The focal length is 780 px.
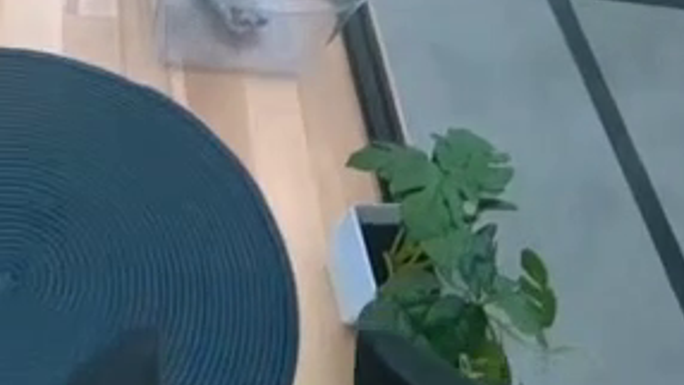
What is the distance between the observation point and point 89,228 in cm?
49.9

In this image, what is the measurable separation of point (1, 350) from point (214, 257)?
0.519 ft

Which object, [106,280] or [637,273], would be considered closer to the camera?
[106,280]

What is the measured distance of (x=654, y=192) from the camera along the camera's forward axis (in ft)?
6.792

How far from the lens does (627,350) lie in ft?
5.829

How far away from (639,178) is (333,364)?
5.615ft

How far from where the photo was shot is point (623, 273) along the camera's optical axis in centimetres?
188.6

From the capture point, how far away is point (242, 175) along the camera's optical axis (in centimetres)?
57.2

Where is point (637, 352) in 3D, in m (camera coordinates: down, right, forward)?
(0.348, 0.613, 1.785)

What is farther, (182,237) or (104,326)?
(182,237)

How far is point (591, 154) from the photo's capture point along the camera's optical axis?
205.2cm

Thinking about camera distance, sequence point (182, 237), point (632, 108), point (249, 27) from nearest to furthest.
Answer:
point (182, 237)
point (249, 27)
point (632, 108)

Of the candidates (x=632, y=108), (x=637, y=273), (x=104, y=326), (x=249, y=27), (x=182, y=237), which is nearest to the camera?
(x=104, y=326)

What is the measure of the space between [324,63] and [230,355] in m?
0.280

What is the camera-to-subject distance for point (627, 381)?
1.731 m

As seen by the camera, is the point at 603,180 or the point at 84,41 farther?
the point at 603,180

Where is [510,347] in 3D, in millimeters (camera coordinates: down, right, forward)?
(272, 280, 1407)

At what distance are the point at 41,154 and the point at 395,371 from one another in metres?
0.478

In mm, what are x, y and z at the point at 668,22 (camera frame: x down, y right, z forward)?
(-481, 908, 2481)

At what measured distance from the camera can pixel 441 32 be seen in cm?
206.7

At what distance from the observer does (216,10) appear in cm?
54.9

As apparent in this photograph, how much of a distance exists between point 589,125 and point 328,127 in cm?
159.6

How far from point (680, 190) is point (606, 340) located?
547mm
